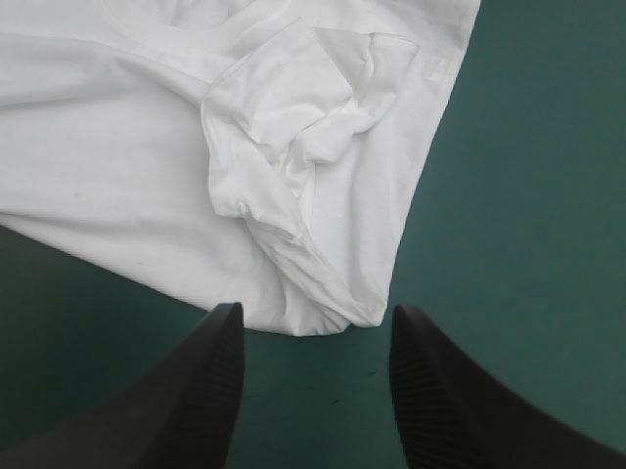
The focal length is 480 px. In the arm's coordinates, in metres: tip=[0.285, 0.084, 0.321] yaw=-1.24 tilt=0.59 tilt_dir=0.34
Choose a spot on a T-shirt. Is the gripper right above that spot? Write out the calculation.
T-shirt: pixel (220, 151)
Going straight down, the gripper lands at: (311, 327)
Gap right in the picture ≈ -0.069 m
Gap up in the picture ≈ 0.123 m
Picture right, in the arm's axes = (cos(yaw), sin(yaw)) = (cos(-1.24), sin(-1.24)) = (0.325, -0.946)
Picture up, in the arm's axes = (-sin(yaw), cos(yaw)) = (0.946, 0.325)
Move = gap right · picture right + gap up · picture up = -0.069 · (0.325, -0.946) + 0.123 · (0.946, 0.325) = (0.094, 0.105) m
Goal = tip + move = (0.285, 0.084) + (0.094, 0.105) = (0.379, 0.189) m
Length of the move = √(0.094² + 0.105²) = 0.141 m
Lined up (within 0.02 m)? 0.141 ≥ 0.02, so no
